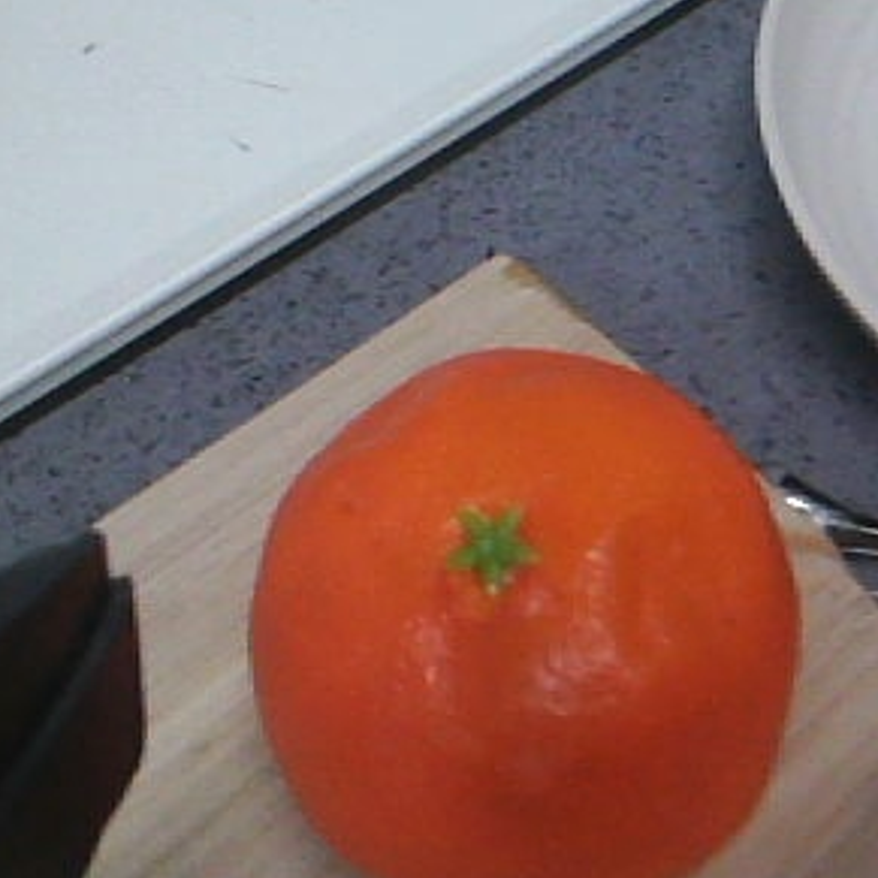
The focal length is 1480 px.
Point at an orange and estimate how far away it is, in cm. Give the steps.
Pixel: (529, 610)
Opposite edges: (251, 638), (798, 638)
Apparent size = 798 - 251 = 547 px
Physical size: about 6.8 cm
Depth = focal length * physical size / apparent size = 1480 * 6.8 / 547 = 18.4 cm
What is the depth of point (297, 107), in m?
0.304
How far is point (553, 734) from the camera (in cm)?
16.5
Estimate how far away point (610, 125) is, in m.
0.308
